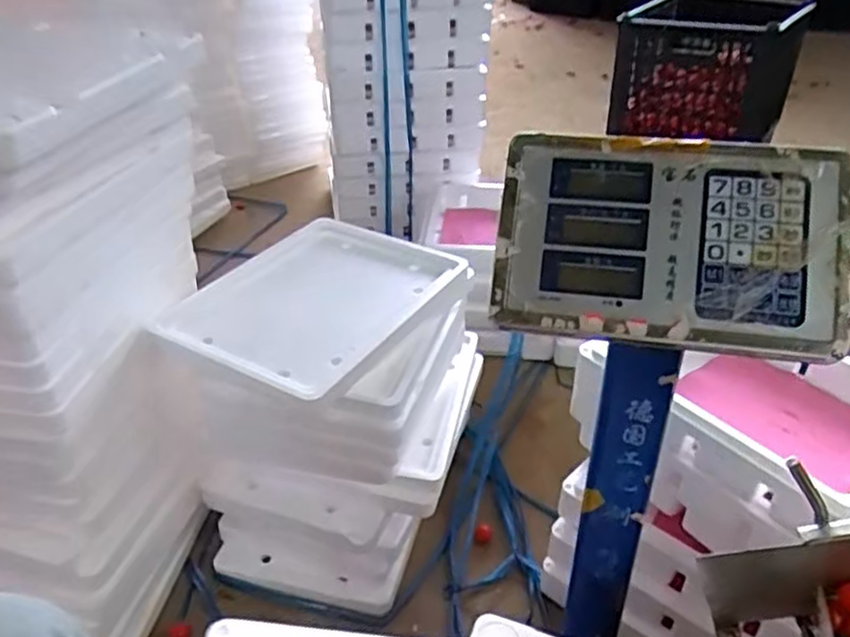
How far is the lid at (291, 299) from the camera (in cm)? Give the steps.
Edges: (152, 332), (470, 275)
Physical size ≈ 42.4 cm
Apparent size = √((470 − 152)² + (332 − 275)²) = 323 px
Focal length ≈ 700 px
Distance = focal length × physical size ÷ apparent size = 700 × 42.4 ÷ 323 = 91.9 cm
